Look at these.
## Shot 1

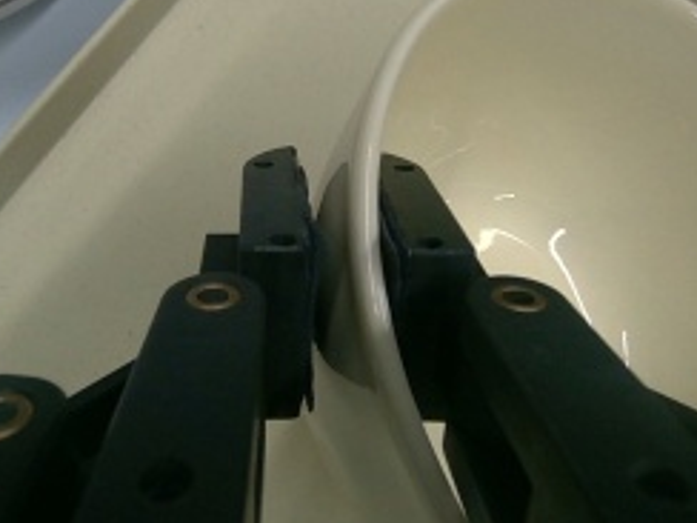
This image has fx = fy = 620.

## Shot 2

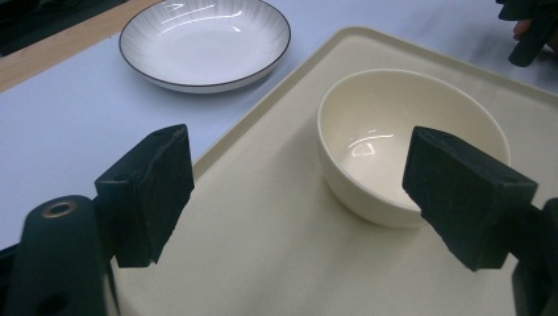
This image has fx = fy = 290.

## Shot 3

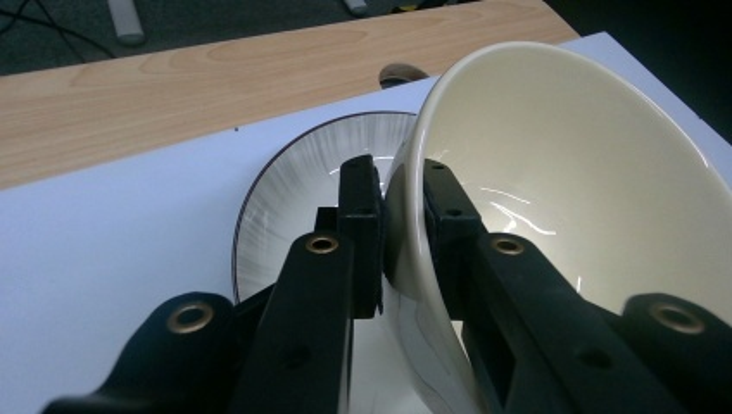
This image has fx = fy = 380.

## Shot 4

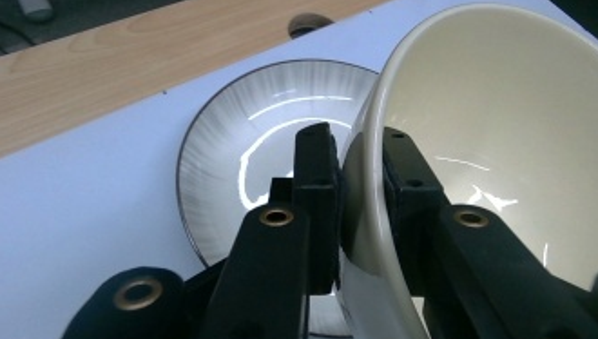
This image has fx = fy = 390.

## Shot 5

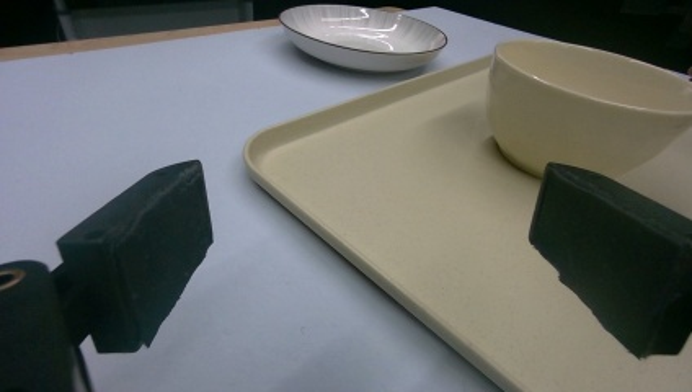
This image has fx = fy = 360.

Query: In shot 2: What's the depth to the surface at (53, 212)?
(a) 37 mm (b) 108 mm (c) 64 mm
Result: c
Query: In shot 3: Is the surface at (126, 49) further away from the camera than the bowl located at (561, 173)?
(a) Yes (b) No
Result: a
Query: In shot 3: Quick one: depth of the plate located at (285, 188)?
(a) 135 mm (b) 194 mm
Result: b
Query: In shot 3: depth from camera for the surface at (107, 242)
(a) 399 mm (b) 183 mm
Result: b
